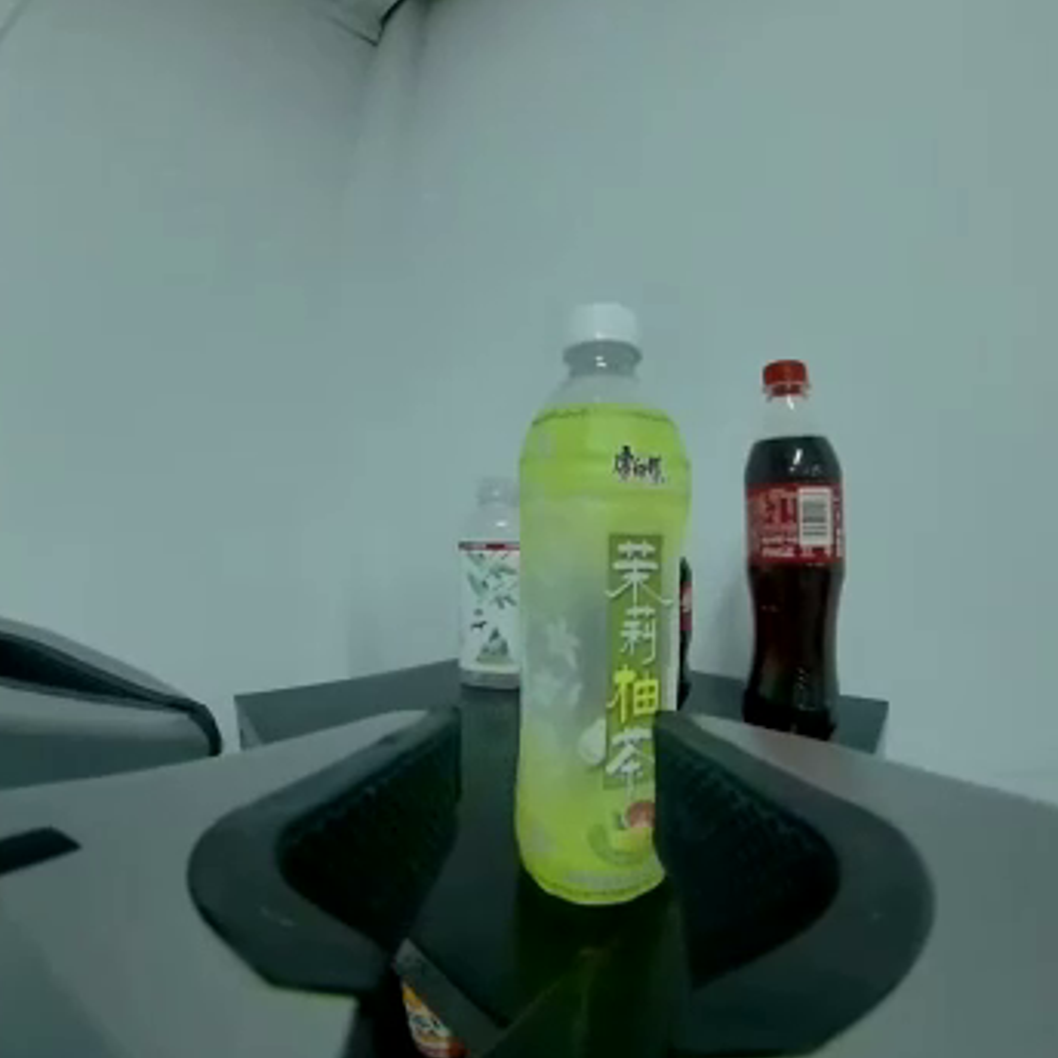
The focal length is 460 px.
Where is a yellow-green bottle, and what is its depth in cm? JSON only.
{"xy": [601, 616], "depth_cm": 14.5}
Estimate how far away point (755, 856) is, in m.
0.066
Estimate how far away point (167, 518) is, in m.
0.753
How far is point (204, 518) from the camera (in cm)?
79.9
